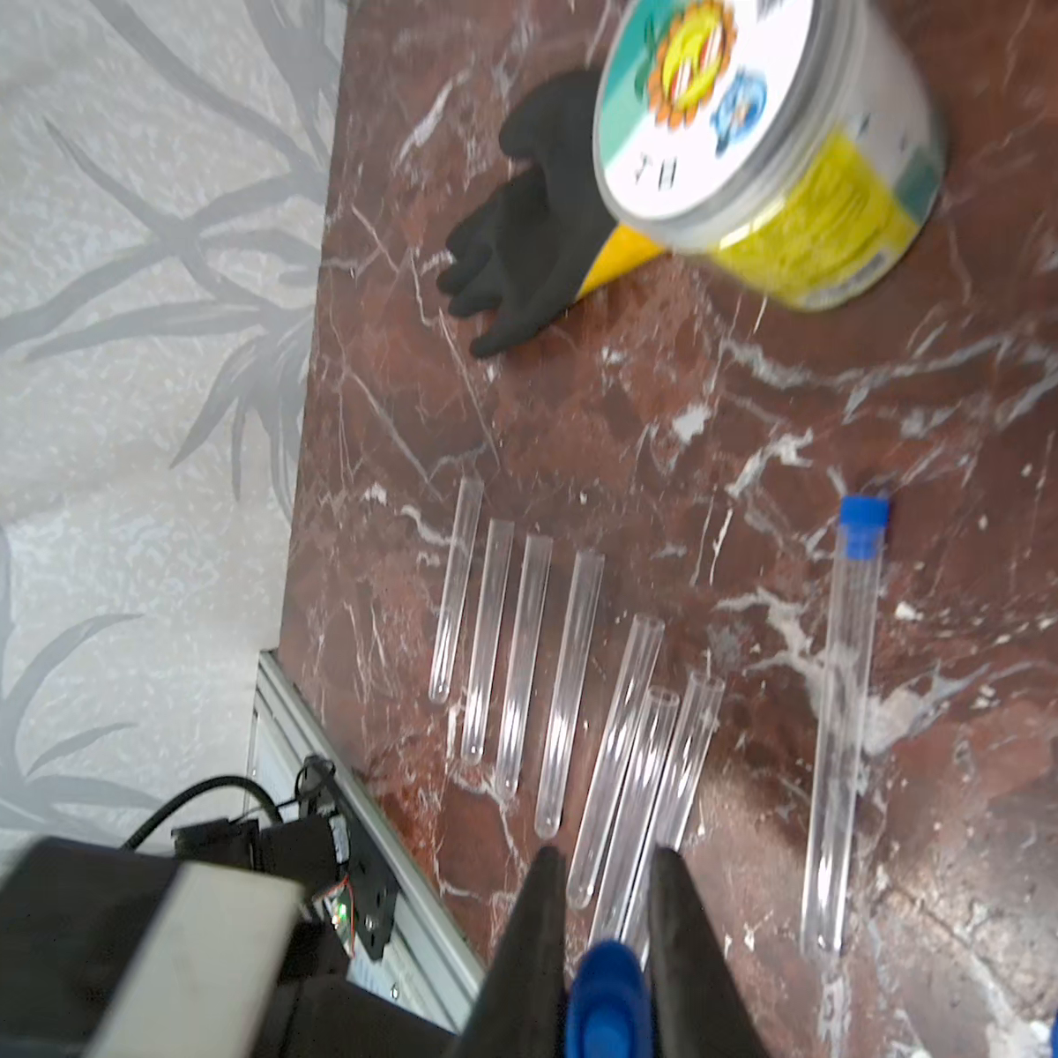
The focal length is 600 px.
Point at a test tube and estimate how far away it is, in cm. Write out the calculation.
Position in the image: (843, 689)
Opposite edges: (813, 954), (863, 496)
Size in the image = √((863 - 813)² + (954 - 496)²) = 461 px
True size ≈ 16.0 cm
Distance = focal length × true size / size in the image = 600 × 16.0 / 461 = 20.8 cm
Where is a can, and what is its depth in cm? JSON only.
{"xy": [766, 126], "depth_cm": 15.0}
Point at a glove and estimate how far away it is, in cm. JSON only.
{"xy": [543, 244], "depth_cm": 32.8}
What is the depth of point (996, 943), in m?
0.18
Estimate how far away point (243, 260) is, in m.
0.64
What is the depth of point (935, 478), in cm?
19.9
